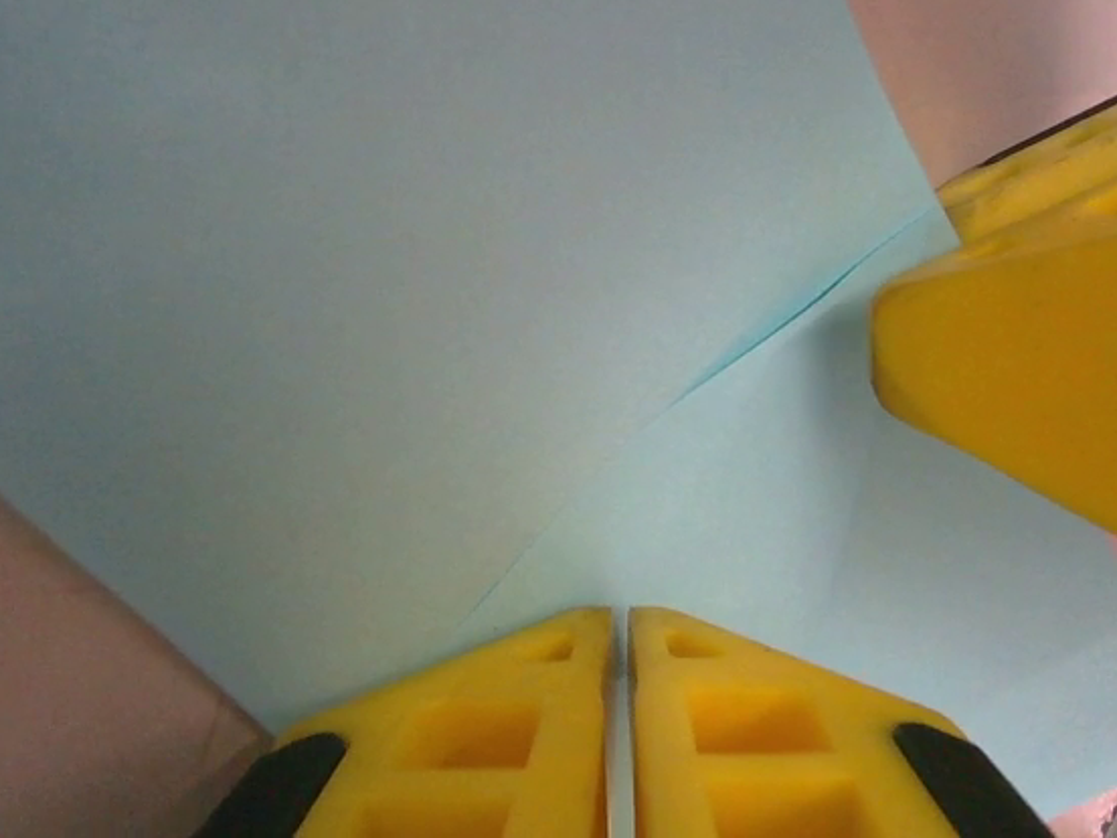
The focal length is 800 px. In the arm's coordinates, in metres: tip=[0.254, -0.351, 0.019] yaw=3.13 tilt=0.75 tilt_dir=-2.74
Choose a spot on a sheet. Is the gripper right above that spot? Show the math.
Sheet: pixel (442, 169)
Where the gripper would land: (601, 637)
Gap right in the image ≈ -0.019 m
Gap up in the image ≈ 0.054 m
Image right, in the arm's axes = (cos(yaw), sin(yaw)) = (cos(3.13), sin(3.13)) = (-1.000, 0.012)
Image up, in the arm's axes = (-sin(yaw), cos(yaw)) = (-0.012, -1.000)
Move = gap right · image right + gap up · image up = -0.019 · (-1.000, 0.012) + 0.054 · (-0.012, -1.000) = (0.018, -0.054) m
Target = tip + move = (0.254, -0.351) + (0.018, -0.054) = (0.272, -0.405) m
Length of the move = √(0.018² + (-0.054)²) = 0.057 m
Lined up (within 0.02 m)? 0.057 ≥ 0.02, so no
